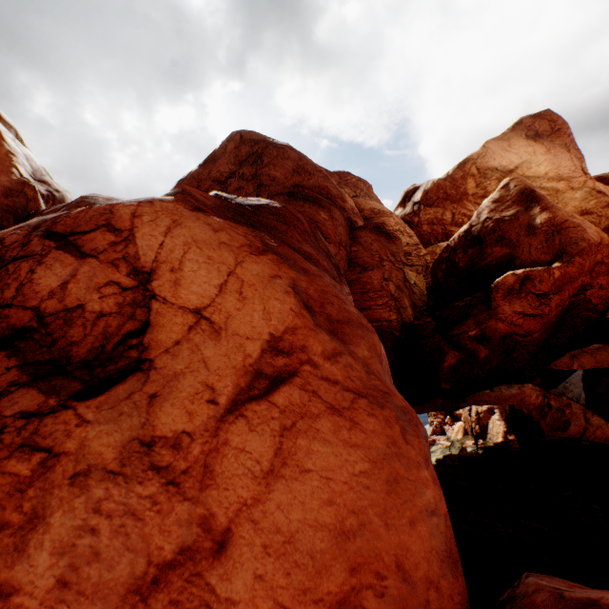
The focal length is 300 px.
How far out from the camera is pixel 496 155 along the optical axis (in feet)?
102

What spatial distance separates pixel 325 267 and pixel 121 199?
26.6 feet

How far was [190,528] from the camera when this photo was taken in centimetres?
480

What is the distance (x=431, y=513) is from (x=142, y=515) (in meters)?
6.45

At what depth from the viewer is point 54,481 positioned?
4633mm

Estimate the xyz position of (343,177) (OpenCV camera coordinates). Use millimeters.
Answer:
(4786, -15775, 37812)

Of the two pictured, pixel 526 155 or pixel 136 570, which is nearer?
pixel 136 570

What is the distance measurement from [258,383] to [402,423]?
4222 mm

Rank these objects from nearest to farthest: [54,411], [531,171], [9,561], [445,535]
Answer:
[9,561]
[54,411]
[445,535]
[531,171]

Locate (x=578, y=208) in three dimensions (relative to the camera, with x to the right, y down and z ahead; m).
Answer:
(25.54, -8.93, 28.42)

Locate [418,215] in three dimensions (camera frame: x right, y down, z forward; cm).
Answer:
(1365, -1068, 3656)

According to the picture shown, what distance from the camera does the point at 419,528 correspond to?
6.80 metres

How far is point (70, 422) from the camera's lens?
535 centimetres

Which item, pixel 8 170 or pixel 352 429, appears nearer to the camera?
pixel 352 429

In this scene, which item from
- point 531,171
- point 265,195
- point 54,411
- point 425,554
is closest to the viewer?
point 54,411

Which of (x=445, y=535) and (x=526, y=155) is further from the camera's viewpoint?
(x=526, y=155)

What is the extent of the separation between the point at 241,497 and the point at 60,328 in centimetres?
552

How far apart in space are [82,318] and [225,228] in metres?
4.52

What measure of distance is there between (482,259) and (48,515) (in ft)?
76.9

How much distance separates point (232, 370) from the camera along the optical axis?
6957 millimetres

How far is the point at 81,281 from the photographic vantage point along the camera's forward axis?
7.47 metres

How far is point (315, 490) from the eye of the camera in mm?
5941

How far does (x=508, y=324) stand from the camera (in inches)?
669
